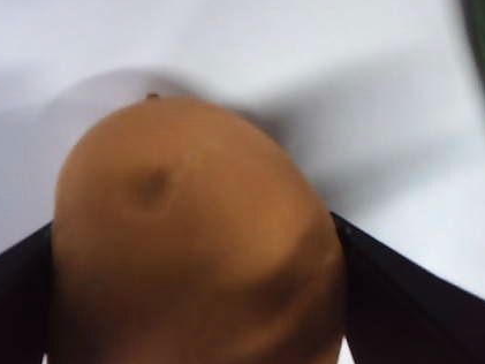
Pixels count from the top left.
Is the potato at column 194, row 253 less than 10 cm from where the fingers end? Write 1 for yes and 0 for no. 1
